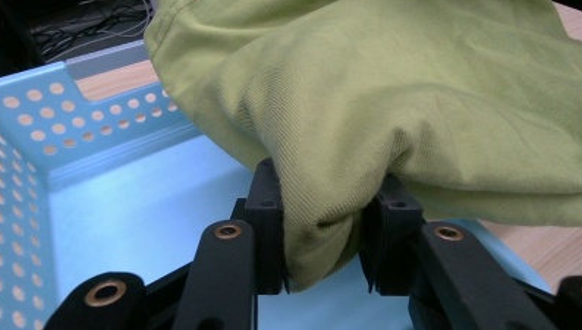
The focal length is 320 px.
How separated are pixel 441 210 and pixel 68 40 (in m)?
2.217

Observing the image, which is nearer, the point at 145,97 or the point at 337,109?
the point at 337,109

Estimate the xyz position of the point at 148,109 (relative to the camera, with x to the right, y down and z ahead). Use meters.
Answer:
(-0.128, -0.050, 0.287)

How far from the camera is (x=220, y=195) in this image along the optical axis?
0.255 meters

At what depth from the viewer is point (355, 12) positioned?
148 millimetres

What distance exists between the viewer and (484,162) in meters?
0.095

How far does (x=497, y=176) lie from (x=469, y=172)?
10mm

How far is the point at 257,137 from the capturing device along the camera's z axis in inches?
4.14

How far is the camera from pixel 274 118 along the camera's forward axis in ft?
0.282

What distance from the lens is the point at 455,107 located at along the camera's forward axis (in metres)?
0.100

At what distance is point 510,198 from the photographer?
10.4 cm

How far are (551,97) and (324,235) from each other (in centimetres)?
12.8

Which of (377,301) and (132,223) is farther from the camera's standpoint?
(132,223)

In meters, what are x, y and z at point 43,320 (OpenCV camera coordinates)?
(-0.140, 0.088, 0.179)

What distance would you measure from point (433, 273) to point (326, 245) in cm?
2.5

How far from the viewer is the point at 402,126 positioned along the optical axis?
8.5 centimetres

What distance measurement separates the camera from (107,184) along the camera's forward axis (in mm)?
265

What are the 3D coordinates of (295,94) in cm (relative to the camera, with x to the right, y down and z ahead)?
(0.1, -1.9, 8.7)

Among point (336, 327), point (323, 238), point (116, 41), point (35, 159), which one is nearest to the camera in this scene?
point (323, 238)

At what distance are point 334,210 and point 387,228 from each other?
1.4 cm

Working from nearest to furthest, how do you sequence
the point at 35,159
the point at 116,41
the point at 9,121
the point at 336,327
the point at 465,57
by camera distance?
the point at 465,57
the point at 336,327
the point at 9,121
the point at 35,159
the point at 116,41

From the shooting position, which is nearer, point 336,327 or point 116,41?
point 336,327

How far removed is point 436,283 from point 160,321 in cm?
5.4
